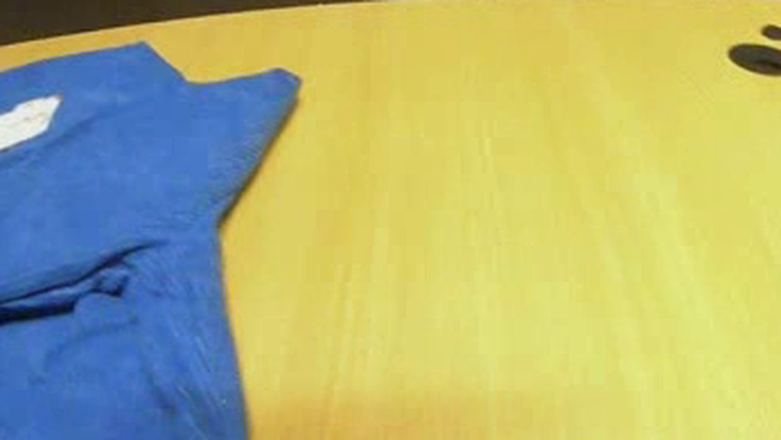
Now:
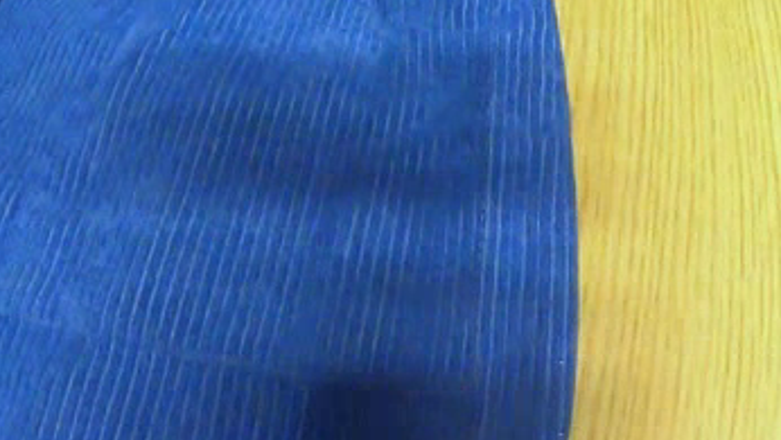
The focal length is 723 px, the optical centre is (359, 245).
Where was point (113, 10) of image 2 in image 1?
out of view
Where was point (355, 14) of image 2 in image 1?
out of view
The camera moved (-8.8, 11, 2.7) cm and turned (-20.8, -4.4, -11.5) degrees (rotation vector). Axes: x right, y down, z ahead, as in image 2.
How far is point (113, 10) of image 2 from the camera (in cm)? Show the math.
Same point in image 1: out of view, so can't triangulate
Estimated depth ≈ 23.6 cm
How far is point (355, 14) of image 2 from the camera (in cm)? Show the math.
Same point in image 1: out of view, so can't triangulate
Estimated depth ≈ 22.6 cm
